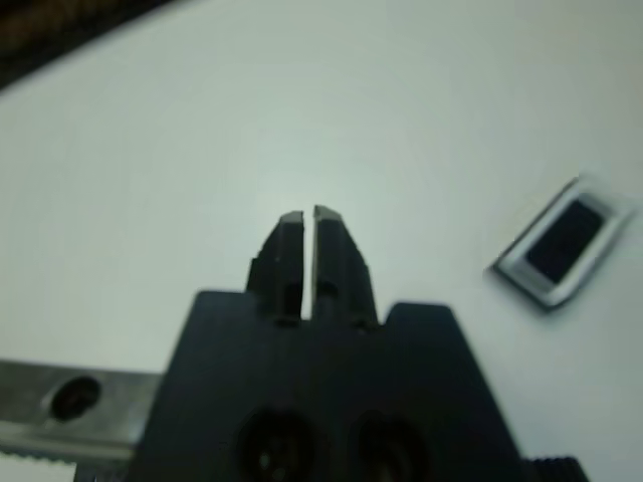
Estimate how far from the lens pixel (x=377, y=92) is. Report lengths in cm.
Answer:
33.2 cm
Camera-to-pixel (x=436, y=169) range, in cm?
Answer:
28.5 cm
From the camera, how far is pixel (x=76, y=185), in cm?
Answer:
30.1 cm
